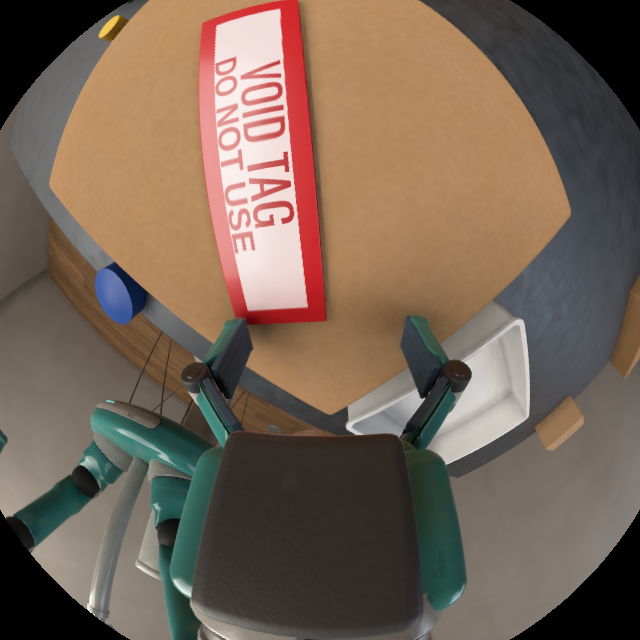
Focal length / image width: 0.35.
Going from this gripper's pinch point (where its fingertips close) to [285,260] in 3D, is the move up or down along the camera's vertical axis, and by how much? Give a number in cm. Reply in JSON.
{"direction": "up", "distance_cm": 4.0}

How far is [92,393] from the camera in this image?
101.0 cm

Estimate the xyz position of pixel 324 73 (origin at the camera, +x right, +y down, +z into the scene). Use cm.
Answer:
(0.2, -12.7, 6.5)

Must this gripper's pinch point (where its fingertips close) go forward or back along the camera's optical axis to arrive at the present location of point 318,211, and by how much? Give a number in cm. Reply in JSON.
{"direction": "back", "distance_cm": 2.9}

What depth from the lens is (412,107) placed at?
0.07m

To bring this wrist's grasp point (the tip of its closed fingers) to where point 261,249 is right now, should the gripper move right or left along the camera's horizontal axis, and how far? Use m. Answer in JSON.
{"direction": "left", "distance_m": 0.036}

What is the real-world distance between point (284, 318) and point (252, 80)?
144 millimetres

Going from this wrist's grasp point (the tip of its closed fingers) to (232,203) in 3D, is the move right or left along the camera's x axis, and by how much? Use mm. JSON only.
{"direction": "left", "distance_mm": 50}

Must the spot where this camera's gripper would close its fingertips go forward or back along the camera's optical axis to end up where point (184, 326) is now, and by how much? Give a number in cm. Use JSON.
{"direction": "forward", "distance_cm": 17.6}

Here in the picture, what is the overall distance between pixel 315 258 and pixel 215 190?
0.07 meters

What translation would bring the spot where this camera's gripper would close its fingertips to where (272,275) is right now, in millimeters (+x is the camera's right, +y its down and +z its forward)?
(-31, -33, -12)

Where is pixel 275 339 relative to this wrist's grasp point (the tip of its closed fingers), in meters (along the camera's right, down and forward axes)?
(-0.034, 0.006, 0.017)

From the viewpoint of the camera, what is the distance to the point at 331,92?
7.2 cm

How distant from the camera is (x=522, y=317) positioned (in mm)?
280

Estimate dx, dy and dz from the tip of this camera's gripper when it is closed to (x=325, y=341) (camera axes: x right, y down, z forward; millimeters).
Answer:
(0, 7, 17)

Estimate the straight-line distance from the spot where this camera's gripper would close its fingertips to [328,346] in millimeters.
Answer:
22

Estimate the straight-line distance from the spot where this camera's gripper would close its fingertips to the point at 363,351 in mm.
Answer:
37

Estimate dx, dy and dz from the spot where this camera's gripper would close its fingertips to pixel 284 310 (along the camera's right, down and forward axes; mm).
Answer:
(-25, -13, 0)

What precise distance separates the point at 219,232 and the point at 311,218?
52 millimetres

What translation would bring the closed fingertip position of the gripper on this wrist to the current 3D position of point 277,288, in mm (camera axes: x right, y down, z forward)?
(-28, -26, -8)
